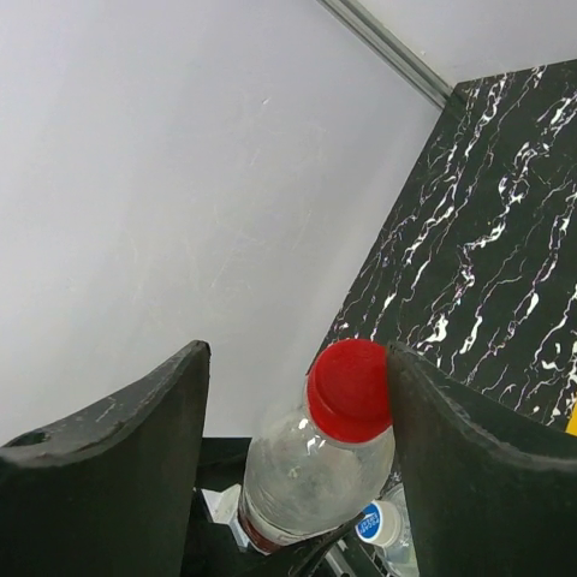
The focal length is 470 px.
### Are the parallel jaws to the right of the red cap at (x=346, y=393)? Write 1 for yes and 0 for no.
0

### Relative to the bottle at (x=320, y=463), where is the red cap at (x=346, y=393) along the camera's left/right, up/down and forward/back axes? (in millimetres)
right: 7 mm / up: 37 mm / back: 42 mm

